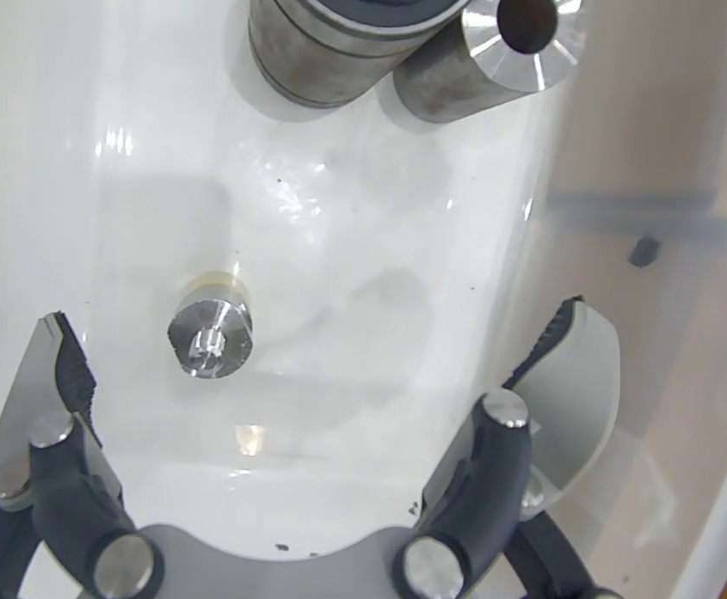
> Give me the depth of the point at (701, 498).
11.4 cm
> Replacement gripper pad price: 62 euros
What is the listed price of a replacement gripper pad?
A replacement gripper pad is listed at 62 euros.
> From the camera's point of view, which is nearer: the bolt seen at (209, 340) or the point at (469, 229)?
the bolt seen at (209, 340)
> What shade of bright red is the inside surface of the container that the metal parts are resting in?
The surface isn't red; it is white.
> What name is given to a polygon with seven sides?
A heptagon
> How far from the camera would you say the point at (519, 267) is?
18.5 cm
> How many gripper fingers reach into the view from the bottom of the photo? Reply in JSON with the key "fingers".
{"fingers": 2}
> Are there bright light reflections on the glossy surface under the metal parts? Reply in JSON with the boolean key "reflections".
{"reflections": true}
